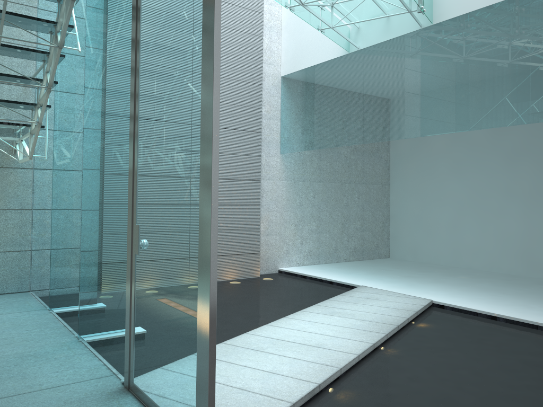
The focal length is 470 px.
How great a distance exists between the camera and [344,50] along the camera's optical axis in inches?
217

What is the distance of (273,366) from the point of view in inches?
103

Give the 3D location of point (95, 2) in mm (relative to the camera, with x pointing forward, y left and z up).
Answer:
(2971, 1111, 1166)

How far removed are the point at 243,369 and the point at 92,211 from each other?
1.32 metres

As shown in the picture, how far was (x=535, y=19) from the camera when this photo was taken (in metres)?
3.77

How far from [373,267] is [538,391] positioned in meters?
4.13

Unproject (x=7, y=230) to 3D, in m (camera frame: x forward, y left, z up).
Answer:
(4.52, 2.53, -0.41)

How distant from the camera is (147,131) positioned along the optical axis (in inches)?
85.9

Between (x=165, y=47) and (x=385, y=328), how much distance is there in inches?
99.3

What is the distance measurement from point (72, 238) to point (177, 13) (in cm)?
199

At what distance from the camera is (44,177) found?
4.17m

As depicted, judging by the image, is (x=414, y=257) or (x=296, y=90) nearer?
(x=296, y=90)

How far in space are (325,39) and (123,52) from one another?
12.3 ft

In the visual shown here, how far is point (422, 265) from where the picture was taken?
6940 millimetres

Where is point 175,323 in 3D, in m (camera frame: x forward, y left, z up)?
(1.88, 0.38, -0.54)

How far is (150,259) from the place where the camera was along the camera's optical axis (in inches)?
83.0

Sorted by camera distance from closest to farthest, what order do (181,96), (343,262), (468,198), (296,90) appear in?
(181,96) < (296,90) < (468,198) < (343,262)

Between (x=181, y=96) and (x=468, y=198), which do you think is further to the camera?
(x=468, y=198)

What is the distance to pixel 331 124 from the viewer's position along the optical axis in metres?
5.66

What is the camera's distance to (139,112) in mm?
2273

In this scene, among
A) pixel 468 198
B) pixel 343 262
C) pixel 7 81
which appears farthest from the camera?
pixel 343 262

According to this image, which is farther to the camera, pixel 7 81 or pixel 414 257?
pixel 414 257

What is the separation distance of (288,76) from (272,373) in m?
4.61
